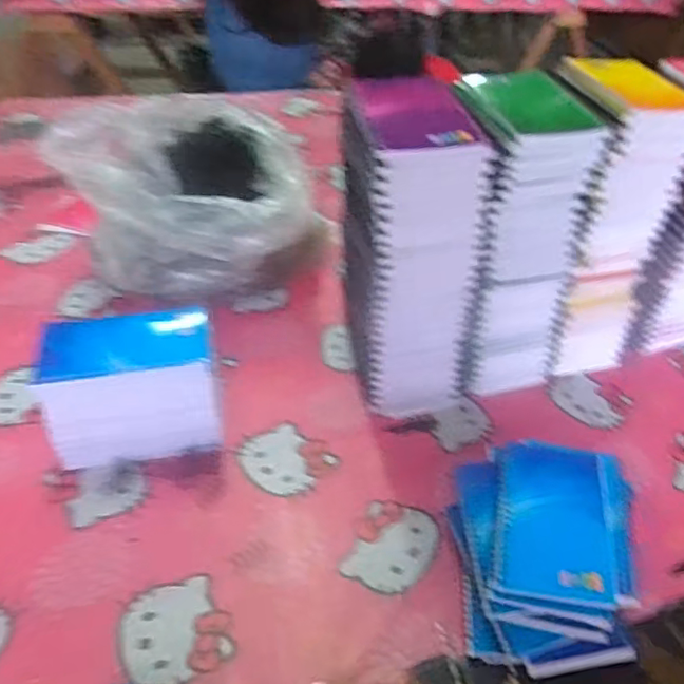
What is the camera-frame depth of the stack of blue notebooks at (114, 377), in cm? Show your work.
Edge pixels: (31, 391), (214, 369)
Real size across the line of sight ≈ 16.1 cm
Size in the image = √((214 - 31)² + (391 - 369)²) = 184 px
Focal length ≈ 640 px
Distance from the camera = focal length · real size / size in the image = 640 · 16.1 / 184 = 56.0 cm
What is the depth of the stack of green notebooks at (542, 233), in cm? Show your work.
Edge pixels: (530, 70), (542, 382)
Real size across the line of sight ≈ 30.8 cm
Size in the image = √((542 - 530)² + (382 - 70)²) = 312 px
Distance from the camera = focal length · real size / size in the image = 640 · 30.8 / 312 = 63.2 cm
